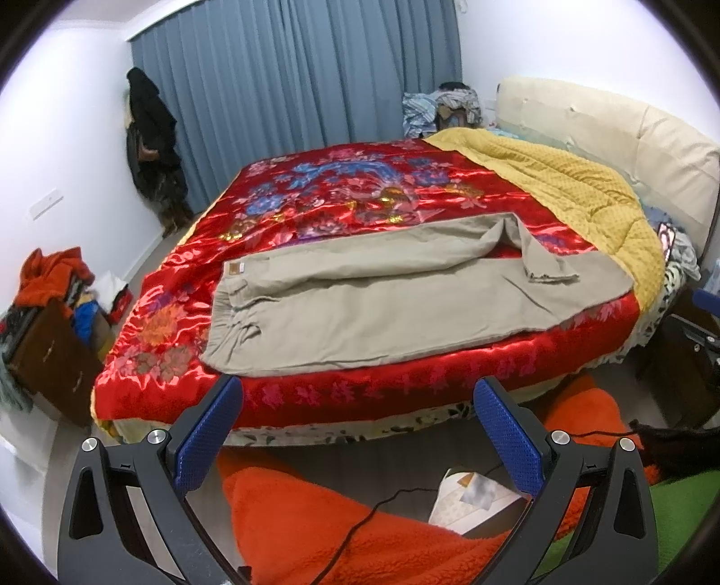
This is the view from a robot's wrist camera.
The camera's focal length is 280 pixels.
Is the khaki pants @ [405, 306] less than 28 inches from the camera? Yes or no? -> Yes.
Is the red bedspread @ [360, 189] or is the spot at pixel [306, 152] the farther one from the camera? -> The spot at pixel [306, 152].
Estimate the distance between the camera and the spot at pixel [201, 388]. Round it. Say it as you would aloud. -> Fifteen inches.
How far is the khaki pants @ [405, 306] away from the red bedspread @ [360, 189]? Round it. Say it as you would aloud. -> Twenty-five inches.
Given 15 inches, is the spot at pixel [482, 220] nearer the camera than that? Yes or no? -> No.
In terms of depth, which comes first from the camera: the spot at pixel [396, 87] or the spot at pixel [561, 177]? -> The spot at pixel [561, 177].
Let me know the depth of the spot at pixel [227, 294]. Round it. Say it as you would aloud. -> Twenty inches.
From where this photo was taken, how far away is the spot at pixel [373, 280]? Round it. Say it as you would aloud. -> Twenty-one inches.
